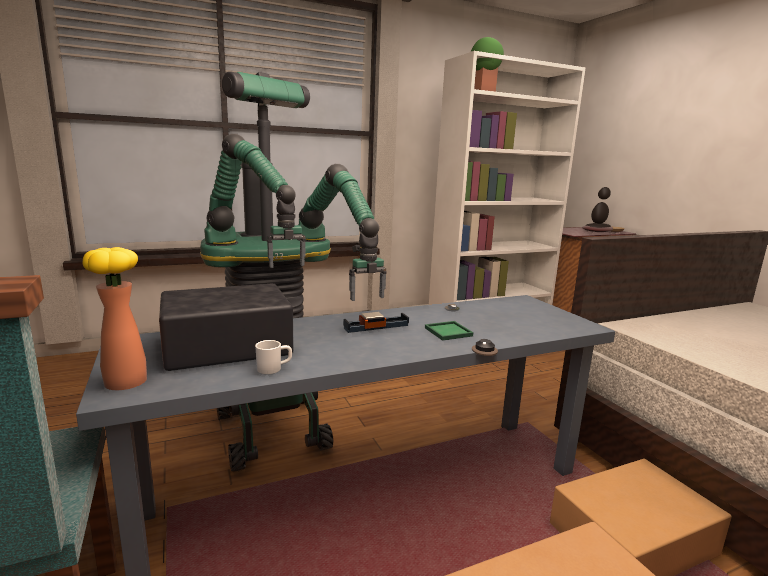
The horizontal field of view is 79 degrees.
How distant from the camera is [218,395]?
132.1cm

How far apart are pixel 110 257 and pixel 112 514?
1183 mm

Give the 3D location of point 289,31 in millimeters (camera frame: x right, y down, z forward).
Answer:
(-652, -1771, 3227)

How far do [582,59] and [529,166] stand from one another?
127.9 cm

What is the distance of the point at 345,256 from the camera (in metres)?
3.868

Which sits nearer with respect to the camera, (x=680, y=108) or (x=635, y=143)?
(x=680, y=108)

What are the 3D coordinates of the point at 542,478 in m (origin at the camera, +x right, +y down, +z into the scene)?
(0.713, 0.857, 2.103)

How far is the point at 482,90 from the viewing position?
3058mm

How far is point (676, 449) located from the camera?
185.1 cm

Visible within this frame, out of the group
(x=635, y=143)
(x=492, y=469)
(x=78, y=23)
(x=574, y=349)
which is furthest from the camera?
(x=635, y=143)

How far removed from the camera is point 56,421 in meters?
2.413

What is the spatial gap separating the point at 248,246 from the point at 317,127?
1858mm

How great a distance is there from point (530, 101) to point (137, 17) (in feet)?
8.574

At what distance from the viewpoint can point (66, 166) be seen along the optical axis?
2.950m

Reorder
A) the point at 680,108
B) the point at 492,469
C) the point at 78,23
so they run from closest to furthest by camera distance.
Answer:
the point at 492,469 → the point at 78,23 → the point at 680,108

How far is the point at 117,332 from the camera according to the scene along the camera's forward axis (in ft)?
4.185

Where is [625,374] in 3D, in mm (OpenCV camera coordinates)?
(1091, 391, 2112)

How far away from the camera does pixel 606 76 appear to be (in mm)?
3966

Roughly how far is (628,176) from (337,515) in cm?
348.2

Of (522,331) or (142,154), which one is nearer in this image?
(522,331)

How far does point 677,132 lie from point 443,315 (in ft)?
8.803

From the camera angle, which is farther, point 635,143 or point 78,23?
point 635,143

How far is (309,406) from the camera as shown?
220.1 cm
